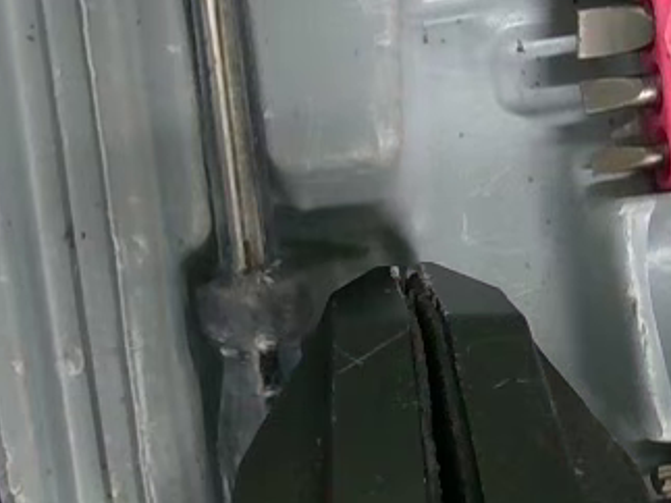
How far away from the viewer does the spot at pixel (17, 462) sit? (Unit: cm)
around 9.0 cm
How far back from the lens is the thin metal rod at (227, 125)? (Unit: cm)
around 9.4 cm
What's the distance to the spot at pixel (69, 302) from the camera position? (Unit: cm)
around 9.0 cm
